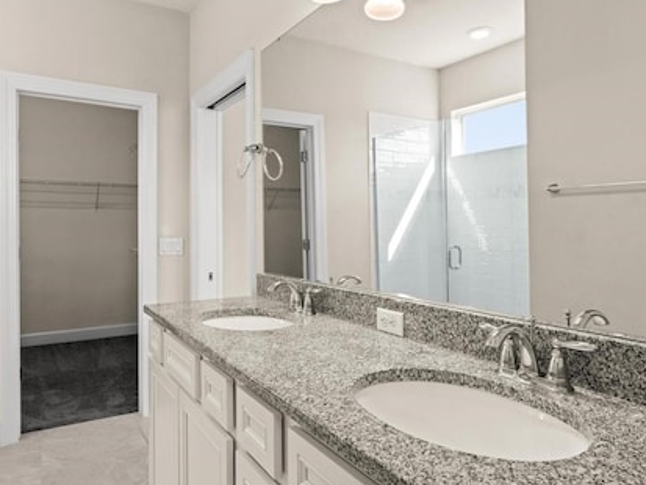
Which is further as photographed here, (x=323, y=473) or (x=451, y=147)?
(x=451, y=147)

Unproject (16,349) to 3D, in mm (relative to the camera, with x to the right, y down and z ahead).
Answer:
(-1733, 604, 2478)

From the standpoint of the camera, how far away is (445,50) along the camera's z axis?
52.5 inches

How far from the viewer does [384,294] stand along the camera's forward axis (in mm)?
1560

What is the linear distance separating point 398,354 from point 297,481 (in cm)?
44

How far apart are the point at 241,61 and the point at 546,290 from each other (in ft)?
6.01

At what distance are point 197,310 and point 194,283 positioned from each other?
49.4 inches

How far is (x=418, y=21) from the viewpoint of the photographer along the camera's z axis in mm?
1432

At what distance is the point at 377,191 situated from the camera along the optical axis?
1.61 meters

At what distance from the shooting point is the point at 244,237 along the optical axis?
2.58 m

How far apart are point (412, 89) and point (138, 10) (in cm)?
229

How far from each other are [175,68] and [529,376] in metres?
2.84

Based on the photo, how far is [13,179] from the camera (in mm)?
2444

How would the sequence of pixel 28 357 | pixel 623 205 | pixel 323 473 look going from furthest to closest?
pixel 28 357 → pixel 623 205 → pixel 323 473

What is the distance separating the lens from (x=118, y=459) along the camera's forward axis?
7.64ft

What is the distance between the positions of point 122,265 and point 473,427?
15.1 ft

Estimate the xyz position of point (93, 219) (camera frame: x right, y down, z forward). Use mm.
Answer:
(-2451, -242, 4682)

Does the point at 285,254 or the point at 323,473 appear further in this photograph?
the point at 285,254

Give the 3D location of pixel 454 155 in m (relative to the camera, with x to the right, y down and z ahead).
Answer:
(0.36, -0.25, 1.33)

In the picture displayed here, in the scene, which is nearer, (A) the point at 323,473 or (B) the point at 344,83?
(A) the point at 323,473

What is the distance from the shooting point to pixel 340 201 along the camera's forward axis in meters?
1.78

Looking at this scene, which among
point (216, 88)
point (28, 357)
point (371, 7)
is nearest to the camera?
point (371, 7)

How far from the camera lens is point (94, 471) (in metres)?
2.20
